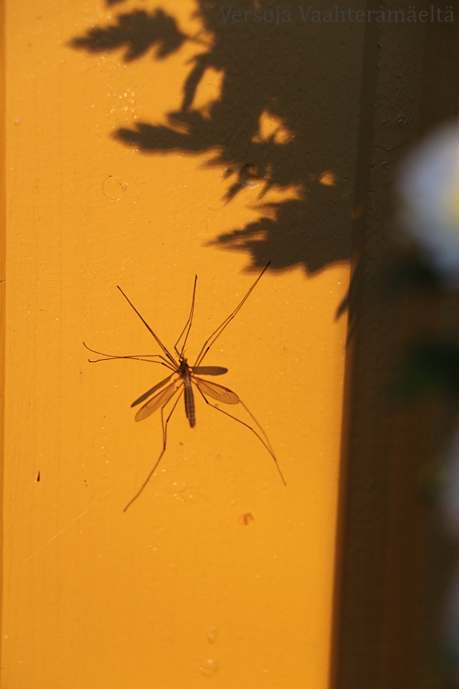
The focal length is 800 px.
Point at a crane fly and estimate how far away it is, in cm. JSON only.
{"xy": [186, 381], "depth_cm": 18.1}
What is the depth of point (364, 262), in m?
0.18
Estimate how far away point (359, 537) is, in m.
0.18
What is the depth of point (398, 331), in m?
0.18
